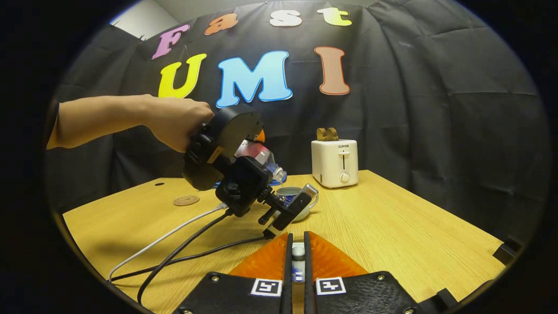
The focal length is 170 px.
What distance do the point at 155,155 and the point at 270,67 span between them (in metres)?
0.794

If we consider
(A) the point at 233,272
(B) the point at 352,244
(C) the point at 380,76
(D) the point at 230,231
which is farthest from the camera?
(C) the point at 380,76

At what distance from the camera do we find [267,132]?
73.7 cm

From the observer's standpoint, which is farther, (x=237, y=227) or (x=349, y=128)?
(x=349, y=128)

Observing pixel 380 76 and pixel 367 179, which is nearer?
pixel 367 179

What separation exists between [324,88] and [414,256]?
2.531ft

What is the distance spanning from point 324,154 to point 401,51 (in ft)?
2.552

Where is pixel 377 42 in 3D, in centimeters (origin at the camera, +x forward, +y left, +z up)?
(62.6, -52.8, 74.9)

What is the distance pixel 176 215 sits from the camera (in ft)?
1.184

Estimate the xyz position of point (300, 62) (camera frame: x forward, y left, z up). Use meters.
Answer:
(0.691, -0.090, 0.515)

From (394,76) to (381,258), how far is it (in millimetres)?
874

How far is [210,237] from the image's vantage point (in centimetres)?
26.2

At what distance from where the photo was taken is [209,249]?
0.222 m

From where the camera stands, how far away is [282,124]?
73.1 centimetres

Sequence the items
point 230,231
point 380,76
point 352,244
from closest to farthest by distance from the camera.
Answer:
point 352,244
point 230,231
point 380,76

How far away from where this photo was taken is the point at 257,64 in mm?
696

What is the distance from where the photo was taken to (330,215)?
328mm

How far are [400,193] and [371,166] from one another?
14.76 inches

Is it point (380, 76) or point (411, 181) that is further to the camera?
point (380, 76)

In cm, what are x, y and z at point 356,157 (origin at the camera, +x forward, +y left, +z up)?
(50.5, -24.8, 0.1)

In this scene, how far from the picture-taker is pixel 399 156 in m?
0.636

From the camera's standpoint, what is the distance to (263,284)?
2.44 inches

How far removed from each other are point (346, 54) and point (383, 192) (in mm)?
780
